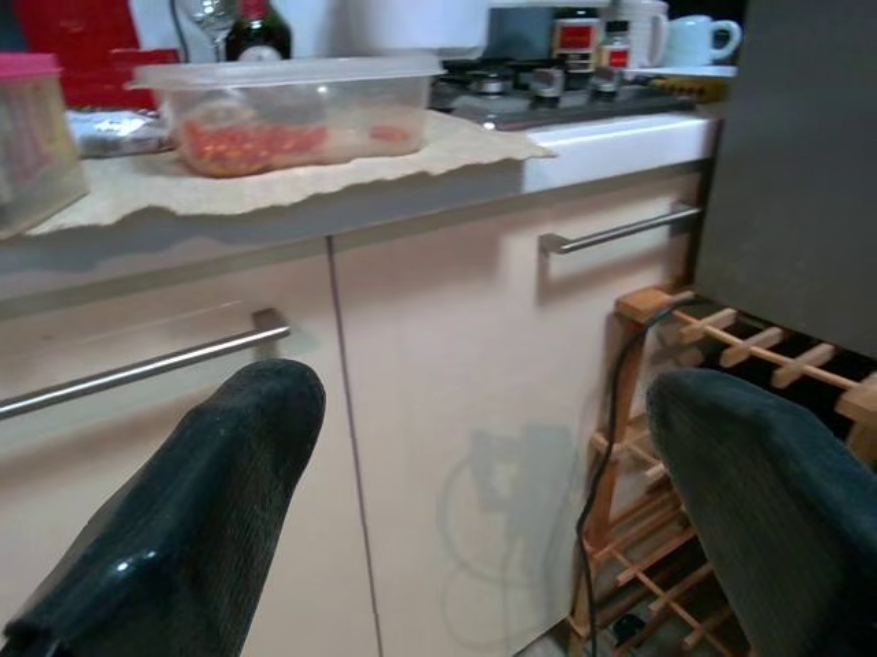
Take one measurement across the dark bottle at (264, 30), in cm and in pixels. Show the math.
Actual size: about 7.7 cm
Edge pixels: (232, 30), (291, 30)
Apparent size = 291 - 232 = 59 px
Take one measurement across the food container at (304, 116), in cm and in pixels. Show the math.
Actual size: about 16.1 cm
Edge pixels: (169, 121), (423, 112)
Apparent size = sqrt((423 - 169)^2 + (121 - 112)^2) = 254 px
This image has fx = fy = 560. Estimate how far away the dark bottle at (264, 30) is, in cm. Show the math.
Distance = focal length * actual size / apparent size = 560 * 7.7 / 59 = 73.1 cm
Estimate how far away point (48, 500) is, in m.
0.339
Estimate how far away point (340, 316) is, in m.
0.404
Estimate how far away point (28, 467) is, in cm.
32.4
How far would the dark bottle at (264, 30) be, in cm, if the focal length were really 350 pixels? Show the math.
Distance = focal length * actual size / apparent size = 350 * 7.7 / 59 = 45.7 cm
